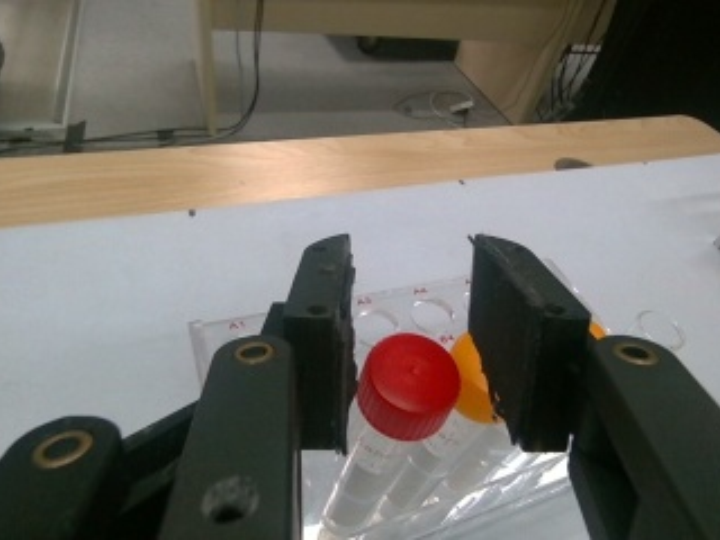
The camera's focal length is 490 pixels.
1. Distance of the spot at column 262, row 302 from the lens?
10.6 inches
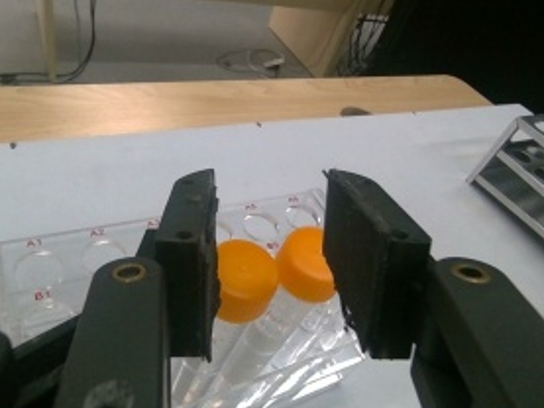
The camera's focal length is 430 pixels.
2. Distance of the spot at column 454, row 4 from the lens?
49.5 inches
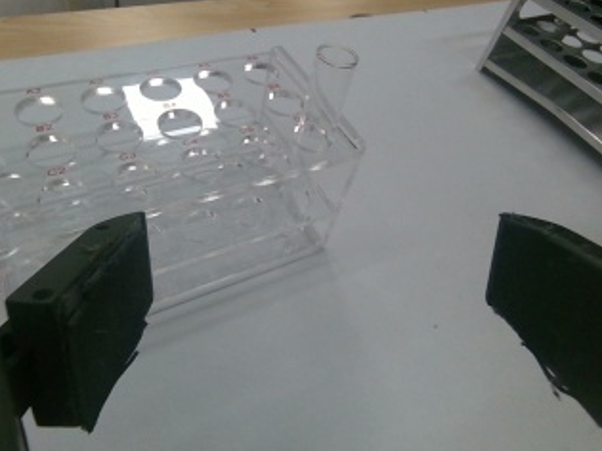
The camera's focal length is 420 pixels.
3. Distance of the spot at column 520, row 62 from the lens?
14.1 inches
